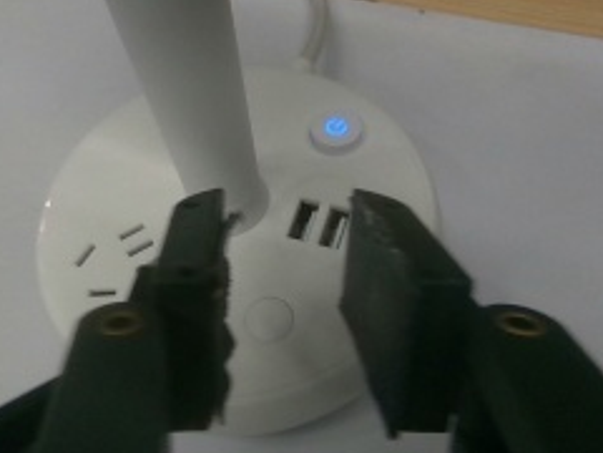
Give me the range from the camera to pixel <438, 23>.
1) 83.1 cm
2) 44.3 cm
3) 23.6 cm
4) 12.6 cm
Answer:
3
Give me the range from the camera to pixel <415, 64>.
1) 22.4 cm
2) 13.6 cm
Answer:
1
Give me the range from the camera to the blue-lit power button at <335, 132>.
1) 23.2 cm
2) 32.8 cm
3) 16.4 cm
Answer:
3
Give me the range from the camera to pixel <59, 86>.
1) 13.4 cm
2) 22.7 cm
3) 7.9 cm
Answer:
2
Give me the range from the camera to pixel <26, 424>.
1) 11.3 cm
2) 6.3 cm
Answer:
2
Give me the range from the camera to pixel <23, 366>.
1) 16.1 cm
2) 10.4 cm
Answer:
1
